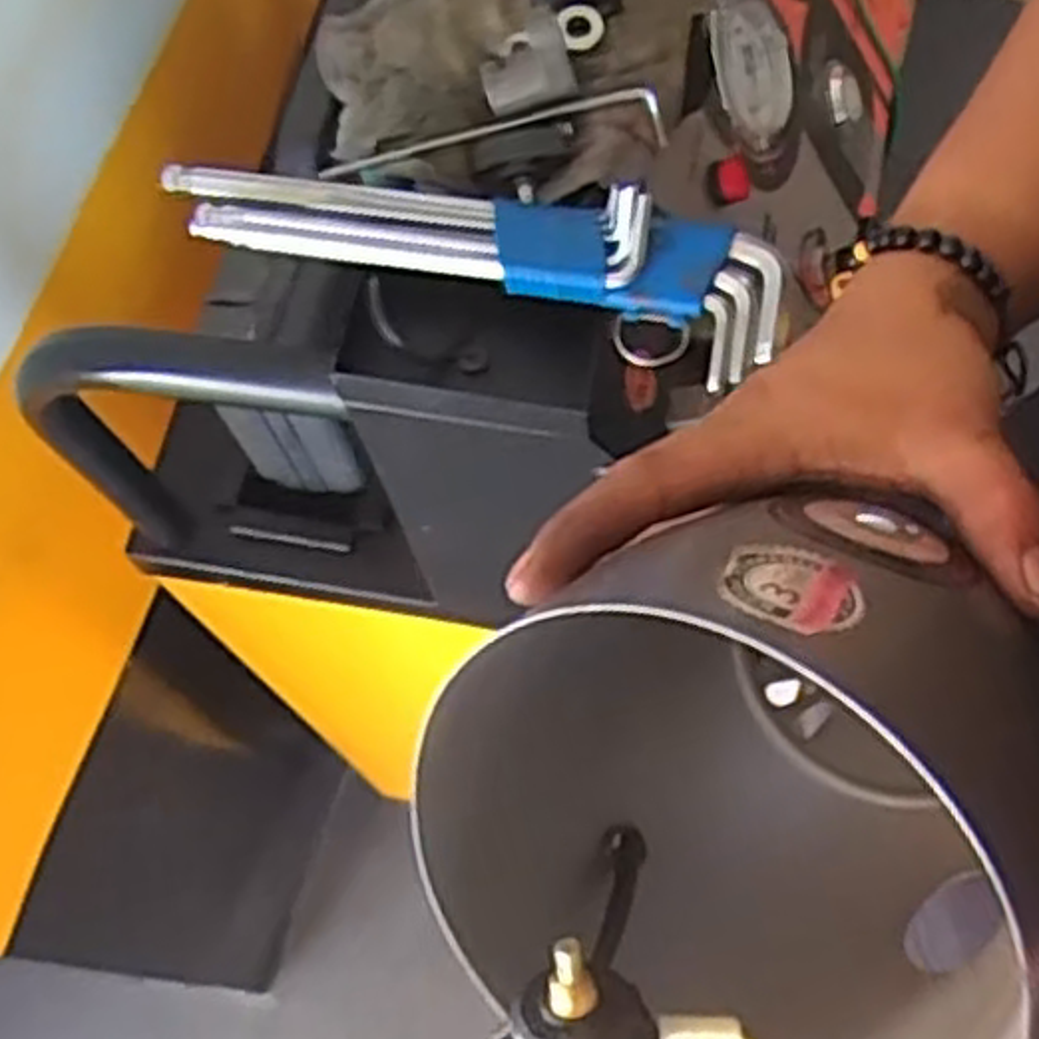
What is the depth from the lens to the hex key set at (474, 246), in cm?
45.3
